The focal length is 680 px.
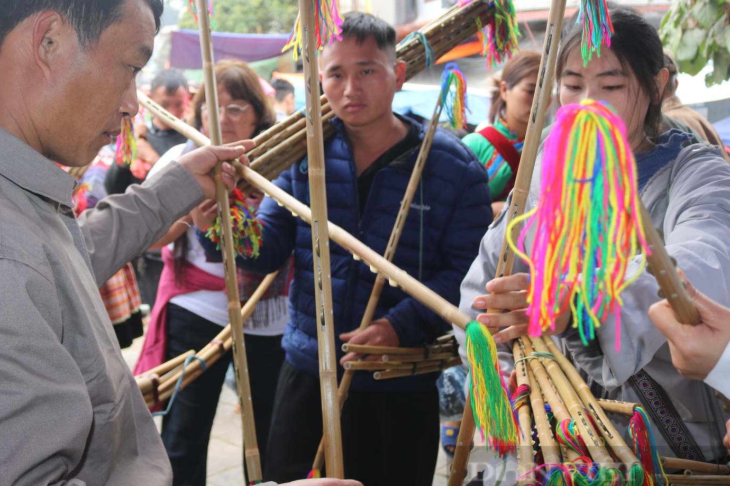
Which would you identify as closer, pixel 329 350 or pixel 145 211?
pixel 329 350

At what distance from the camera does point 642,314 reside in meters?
1.18

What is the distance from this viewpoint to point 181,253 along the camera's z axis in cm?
270

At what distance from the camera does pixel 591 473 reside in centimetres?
103

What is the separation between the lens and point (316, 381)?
2082 millimetres

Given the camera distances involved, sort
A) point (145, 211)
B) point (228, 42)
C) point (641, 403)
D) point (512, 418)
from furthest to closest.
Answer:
point (228, 42), point (145, 211), point (641, 403), point (512, 418)

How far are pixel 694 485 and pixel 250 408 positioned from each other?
101cm

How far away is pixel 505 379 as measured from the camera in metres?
1.51

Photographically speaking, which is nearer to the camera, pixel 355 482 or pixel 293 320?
pixel 355 482

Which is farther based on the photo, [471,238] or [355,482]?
[471,238]

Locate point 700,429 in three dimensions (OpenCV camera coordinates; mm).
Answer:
(672, 373, 1438)

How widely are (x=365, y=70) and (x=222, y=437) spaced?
265 centimetres

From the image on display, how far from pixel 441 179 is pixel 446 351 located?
0.52 meters

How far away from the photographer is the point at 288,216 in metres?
2.26

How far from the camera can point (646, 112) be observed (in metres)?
1.53

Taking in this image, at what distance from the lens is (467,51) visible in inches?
354

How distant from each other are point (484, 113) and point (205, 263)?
671 cm

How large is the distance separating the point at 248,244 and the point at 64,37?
3.76 ft

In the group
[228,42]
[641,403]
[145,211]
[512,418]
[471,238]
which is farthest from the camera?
[228,42]

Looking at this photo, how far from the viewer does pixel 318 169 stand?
4.60 ft

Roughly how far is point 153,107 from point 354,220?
73 centimetres

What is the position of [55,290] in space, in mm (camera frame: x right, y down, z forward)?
(-453, 70, 975)

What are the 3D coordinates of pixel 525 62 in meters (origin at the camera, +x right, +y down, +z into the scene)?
(0.71, -0.80, 3.04)
